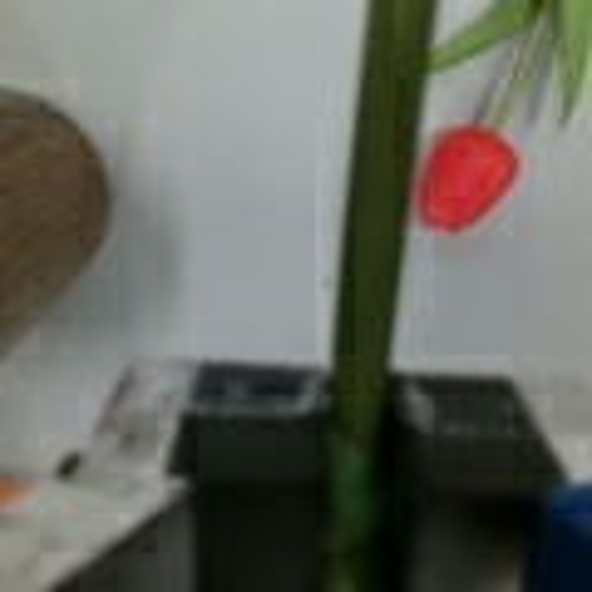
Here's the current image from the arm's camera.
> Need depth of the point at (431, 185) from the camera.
31 cm
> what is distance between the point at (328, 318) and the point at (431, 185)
8 cm
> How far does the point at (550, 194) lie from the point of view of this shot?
33 cm
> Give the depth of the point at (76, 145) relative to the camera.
30 cm
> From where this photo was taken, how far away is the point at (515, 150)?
33 cm
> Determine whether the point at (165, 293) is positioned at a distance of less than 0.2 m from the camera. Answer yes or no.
no
